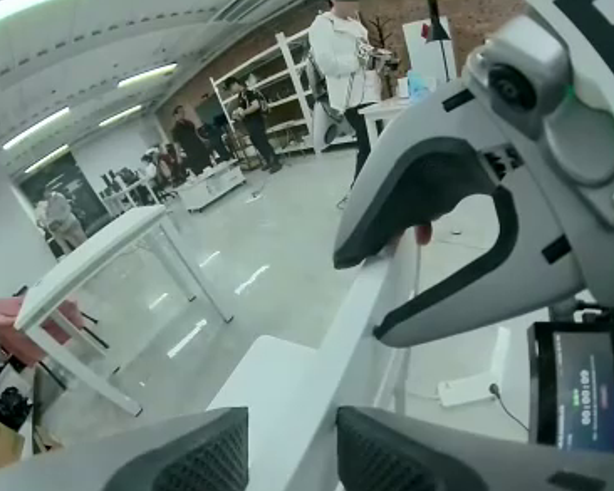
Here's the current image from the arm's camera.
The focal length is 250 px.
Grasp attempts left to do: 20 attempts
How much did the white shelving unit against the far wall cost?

The price of the shelving unit cannot be determined from the photo.

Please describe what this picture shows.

A wide-angle view of a bright indoor workspace shows dark gripper jaws along the bottom edge, a large grey gripper on the right at a white panel-like object, and white tables, shelving and several people in the background.

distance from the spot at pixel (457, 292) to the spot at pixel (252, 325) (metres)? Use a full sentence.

The distance separating the spot at pixel (457, 292) and the spot at pixel (252, 325) is roughly 1.40 m.

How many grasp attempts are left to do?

20 attempts

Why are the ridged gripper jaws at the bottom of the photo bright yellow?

The jaws are not bright yellow; they are dark grey.

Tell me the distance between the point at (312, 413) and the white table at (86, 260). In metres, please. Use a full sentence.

The vector from the point at (312, 413) to the white table at (86, 260) has a length of 1.16 m.

